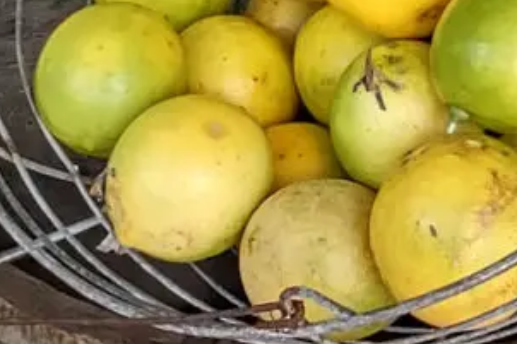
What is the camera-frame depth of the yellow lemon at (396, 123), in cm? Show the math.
Edges: (375, 43), (375, 188)
True size across the view ≈ 7.3 cm
Apparent size = 188 - 43 = 145 px
Focal length ≈ 1390 px
Depth = focal length × true size / apparent size = 1390 × 7.3 / 145 = 70.0 cm
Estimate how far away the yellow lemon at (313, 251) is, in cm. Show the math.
Edges: (237, 262), (374, 262)
True size across the view ≈ 6.6 cm
Apparent size = 374 - 237 = 137 px
Depth = focal length × true size / apparent size = 1390 × 6.6 / 137 = 67.0 cm
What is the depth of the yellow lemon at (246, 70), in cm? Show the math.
Edges: (185, 70), (292, 70)
True size across the view ≈ 6.0 cm
Apparent size = 292 - 185 = 107 px
Depth = focal length × true size / apparent size = 1390 × 6.0 / 107 = 77.9 cm
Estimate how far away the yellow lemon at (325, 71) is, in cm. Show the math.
Edges: (362, 27), (307, 111)
True size across the view ≈ 5.5 cm
Apparent size = √((362 - 307)² + (111 - 27)²) = 100 px
Depth = focal length × true size / apparent size = 1390 × 5.5 / 100 = 76.5 cm
